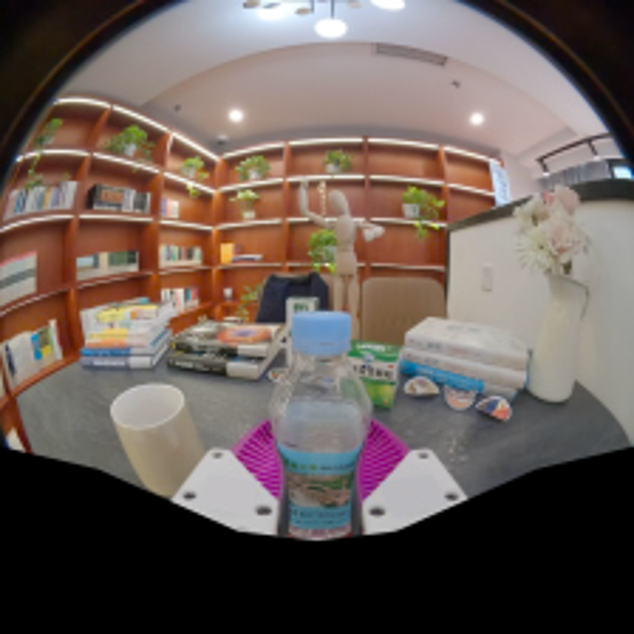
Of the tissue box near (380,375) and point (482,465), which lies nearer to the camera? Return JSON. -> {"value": "point (482,465)"}
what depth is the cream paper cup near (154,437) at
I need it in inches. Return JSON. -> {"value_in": 5.5}
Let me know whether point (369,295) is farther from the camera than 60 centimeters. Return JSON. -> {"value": true}
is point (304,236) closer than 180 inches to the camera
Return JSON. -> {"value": true}
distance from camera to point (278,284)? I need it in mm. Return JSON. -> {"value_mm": 1082}
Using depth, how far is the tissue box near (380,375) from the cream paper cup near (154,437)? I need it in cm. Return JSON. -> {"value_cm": 27.5}
